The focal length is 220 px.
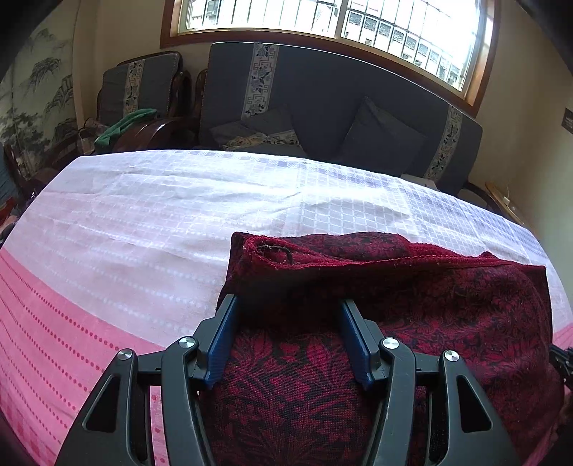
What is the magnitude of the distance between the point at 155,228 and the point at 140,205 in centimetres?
4.7

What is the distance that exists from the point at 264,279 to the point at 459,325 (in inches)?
5.34

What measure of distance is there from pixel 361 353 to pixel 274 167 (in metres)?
0.25

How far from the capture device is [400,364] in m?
0.06

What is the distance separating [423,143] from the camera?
0.90m

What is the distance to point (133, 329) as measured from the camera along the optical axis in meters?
0.11

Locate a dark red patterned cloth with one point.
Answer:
[411, 305]

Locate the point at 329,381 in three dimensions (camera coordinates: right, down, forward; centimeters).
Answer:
(1.9, 6.3, 8.5)

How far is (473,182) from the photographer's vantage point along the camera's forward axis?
1026 millimetres

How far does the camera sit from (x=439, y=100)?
756mm

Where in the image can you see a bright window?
(340,25)

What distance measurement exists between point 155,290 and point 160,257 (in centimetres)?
3.1

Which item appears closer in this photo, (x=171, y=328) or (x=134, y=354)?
(x=134, y=354)

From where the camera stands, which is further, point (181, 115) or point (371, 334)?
point (181, 115)

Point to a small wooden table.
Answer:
(505, 200)

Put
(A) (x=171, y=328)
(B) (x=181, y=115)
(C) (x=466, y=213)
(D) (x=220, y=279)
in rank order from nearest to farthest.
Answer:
1. (A) (x=171, y=328)
2. (D) (x=220, y=279)
3. (C) (x=466, y=213)
4. (B) (x=181, y=115)

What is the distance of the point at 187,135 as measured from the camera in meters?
0.86

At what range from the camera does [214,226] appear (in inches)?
7.39

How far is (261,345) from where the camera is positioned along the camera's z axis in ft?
0.34

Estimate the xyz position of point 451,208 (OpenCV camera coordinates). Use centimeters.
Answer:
(28.9, -6.1, 30.7)
